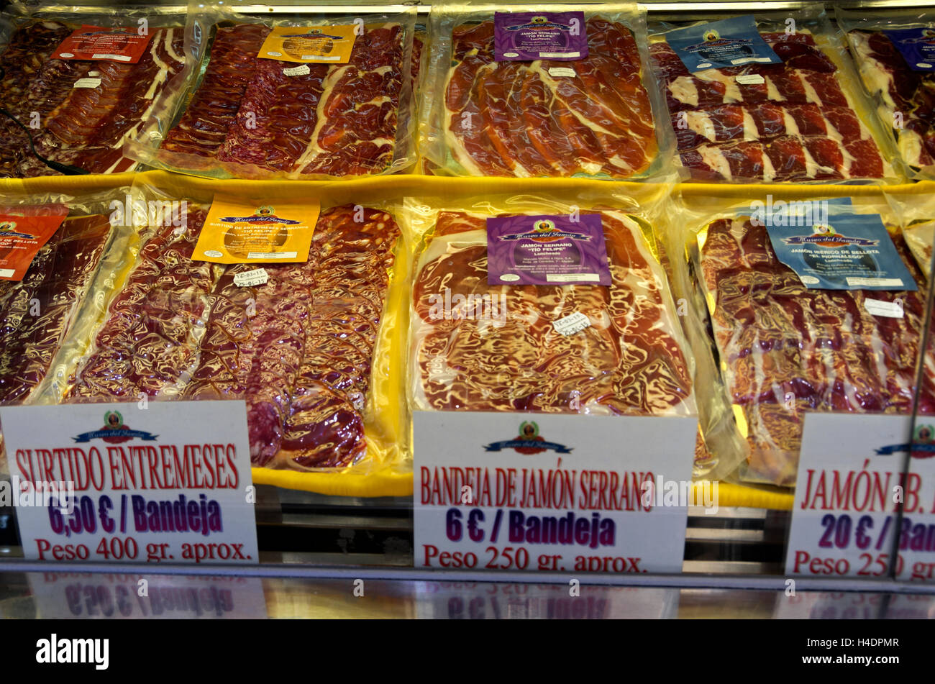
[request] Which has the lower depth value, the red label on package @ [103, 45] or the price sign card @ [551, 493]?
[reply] The price sign card is in front.
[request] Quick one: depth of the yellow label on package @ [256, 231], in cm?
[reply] Around 109 centimetres.
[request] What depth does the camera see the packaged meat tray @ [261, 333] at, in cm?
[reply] It's 101 centimetres away.
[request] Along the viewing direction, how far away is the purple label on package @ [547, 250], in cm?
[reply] Roughly 103 centimetres.
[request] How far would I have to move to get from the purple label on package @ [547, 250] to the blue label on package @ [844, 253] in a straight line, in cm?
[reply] Best guess: 25 centimetres.
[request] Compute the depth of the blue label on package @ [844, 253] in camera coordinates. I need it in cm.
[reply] Depth: 102 centimetres.
